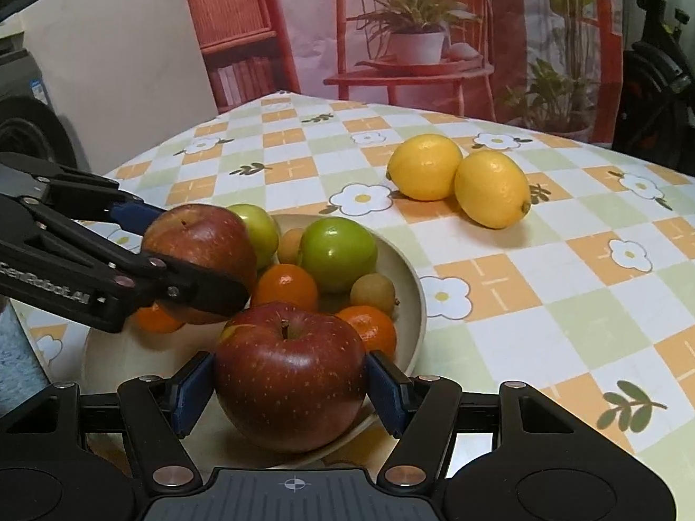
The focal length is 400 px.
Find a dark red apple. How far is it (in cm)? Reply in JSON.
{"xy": [290, 374], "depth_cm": 11.7}
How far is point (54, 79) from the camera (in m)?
1.106
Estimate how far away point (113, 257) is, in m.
0.138
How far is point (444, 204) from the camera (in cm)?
31.2
